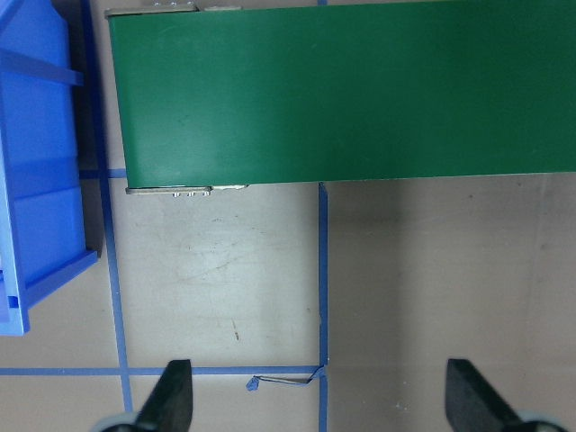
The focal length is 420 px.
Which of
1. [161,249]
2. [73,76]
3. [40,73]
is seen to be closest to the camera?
[40,73]

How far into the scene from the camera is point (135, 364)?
50.0 centimetres

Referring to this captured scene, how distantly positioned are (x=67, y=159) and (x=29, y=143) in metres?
0.062

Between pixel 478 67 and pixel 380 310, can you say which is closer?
pixel 478 67

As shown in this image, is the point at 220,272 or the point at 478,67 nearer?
the point at 478,67

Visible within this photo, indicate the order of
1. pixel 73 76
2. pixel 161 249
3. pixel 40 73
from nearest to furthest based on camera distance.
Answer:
pixel 40 73 → pixel 73 76 → pixel 161 249

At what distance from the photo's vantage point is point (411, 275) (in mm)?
475

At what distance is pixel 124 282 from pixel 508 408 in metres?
0.444

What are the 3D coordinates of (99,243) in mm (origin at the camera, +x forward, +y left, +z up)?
(471, 215, -29)

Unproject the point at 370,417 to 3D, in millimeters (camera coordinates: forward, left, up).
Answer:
(511, -98, -244)

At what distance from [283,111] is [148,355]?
331 mm

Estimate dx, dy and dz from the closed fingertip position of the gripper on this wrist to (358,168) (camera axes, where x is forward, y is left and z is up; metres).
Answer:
(0.221, -0.050, 0.102)

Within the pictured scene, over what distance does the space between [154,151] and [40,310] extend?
26.1 centimetres

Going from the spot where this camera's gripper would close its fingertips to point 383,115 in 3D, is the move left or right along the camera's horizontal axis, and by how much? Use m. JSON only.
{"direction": "right", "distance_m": 0.071}

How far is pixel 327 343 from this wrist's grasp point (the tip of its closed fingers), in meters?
0.346

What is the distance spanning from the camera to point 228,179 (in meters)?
0.385

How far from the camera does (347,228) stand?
465 millimetres

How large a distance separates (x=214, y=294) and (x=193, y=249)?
58 mm

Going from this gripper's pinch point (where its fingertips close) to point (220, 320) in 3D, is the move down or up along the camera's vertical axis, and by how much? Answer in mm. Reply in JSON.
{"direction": "down", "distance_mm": 63}

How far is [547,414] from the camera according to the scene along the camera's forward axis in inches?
20.00

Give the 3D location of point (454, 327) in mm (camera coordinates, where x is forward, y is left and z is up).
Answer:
(487, -191, -128)

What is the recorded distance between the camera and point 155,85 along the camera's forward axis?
1.217ft

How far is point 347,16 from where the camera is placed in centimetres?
35.8

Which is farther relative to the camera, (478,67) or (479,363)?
(479,363)

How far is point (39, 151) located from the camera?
1.230 ft

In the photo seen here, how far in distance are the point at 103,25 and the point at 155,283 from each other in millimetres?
280

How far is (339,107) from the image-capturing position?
0.373 meters
